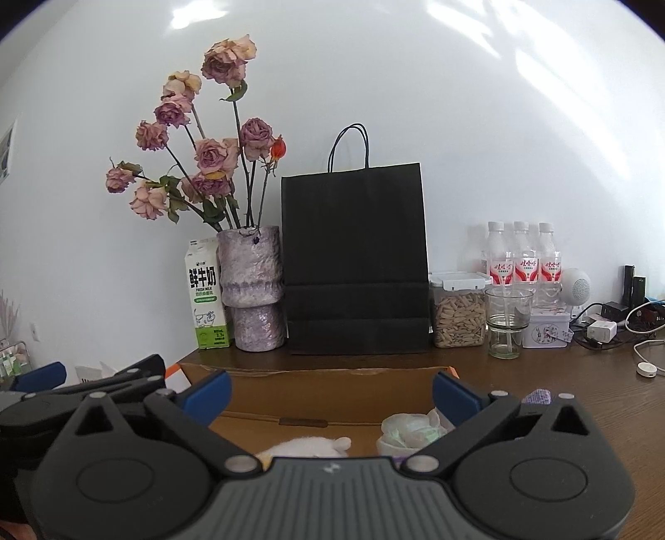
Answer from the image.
what depth is the spot at (569, 144) at
A. 11.8 inches
B. 19.2 inches
B
The pale greenish crumpled wad at (410, 428) — depth?
A. 42.5 inches
B. 9.0 inches
C. 19.6 inches
D. 4.2 inches
B
Find the depth of the spot at (217, 94).
A. 47.6 inches
B. 23.5 inches
B
I want to know how far the spot at (289, 421) is from the camera.
A. 26.5 inches
B. 52.3 inches
C. 13.4 inches
C
What distance is there between the cardboard box at (333, 395) and the spot at (198, 102)?
A. 29.3 inches
B. 13.7 inches
C. 3.0 inches
D. 6.4 inches
A
